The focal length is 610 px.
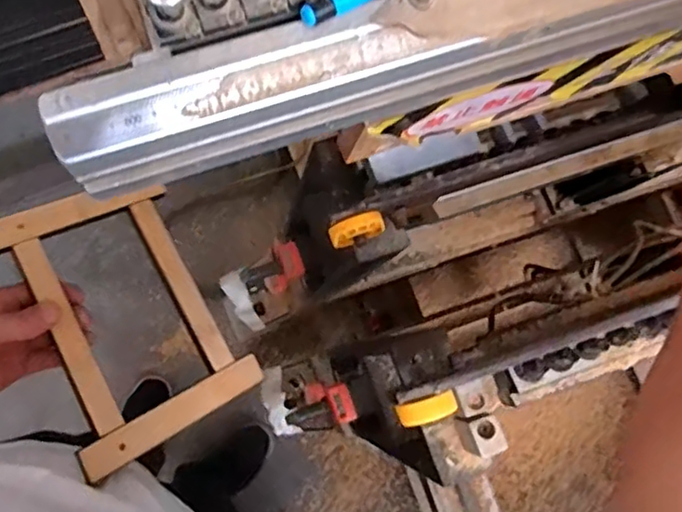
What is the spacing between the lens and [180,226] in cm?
150.2

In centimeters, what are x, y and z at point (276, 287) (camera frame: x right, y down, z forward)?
(-11.6, 5.0, 105.3)

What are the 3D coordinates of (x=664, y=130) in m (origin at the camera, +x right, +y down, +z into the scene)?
(0.358, -0.146, 0.739)

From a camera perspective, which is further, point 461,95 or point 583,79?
point 583,79

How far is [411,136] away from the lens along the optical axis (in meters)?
0.413

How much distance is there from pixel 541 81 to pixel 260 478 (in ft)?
3.954

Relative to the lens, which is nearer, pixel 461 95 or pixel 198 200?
pixel 461 95

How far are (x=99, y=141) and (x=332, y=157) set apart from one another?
36.2cm

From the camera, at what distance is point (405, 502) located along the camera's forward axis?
149.0 cm

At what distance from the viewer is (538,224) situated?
3.479 feet

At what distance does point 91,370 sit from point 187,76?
0.341m

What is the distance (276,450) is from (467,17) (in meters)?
1.286

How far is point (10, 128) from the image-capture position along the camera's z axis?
1.490 meters

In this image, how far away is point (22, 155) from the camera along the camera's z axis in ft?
5.089

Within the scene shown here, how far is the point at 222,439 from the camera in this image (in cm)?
141.4

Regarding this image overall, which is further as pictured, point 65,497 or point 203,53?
point 65,497

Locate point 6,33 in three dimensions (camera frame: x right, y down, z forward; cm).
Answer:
(-39.7, -26.4, 65.8)

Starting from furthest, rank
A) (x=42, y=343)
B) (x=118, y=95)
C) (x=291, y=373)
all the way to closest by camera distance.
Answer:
(x=291, y=373) → (x=42, y=343) → (x=118, y=95)

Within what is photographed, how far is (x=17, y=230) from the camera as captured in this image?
509 millimetres

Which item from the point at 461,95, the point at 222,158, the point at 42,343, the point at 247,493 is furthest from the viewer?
the point at 247,493

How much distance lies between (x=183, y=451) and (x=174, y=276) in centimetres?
90.8

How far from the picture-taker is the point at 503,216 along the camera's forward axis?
1.023m

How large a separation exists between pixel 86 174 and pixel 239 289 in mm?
770
